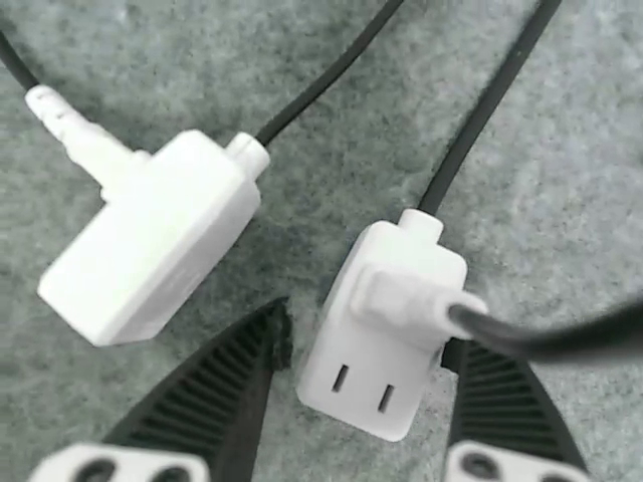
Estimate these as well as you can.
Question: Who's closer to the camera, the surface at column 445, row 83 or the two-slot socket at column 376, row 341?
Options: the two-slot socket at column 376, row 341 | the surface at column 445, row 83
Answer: the two-slot socket at column 376, row 341

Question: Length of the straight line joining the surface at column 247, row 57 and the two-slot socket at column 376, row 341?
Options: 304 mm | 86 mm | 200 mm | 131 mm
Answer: 86 mm

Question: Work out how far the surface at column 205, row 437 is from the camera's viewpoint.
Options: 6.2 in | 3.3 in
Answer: 3.3 in

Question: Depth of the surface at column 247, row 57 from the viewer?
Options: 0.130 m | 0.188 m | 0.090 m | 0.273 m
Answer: 0.130 m

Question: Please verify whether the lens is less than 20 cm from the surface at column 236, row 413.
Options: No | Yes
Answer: Yes

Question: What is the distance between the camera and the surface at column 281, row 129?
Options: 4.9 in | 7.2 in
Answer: 4.9 in

